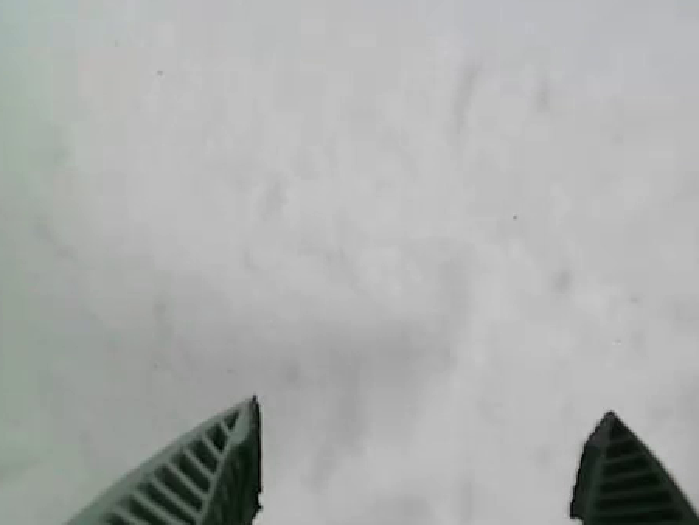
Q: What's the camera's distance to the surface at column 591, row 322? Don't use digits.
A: six inches
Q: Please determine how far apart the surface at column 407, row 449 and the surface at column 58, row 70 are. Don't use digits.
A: five inches
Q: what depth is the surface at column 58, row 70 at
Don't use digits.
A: six inches
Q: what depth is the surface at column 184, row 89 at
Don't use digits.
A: six inches
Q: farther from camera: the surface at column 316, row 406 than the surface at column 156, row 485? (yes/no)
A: yes
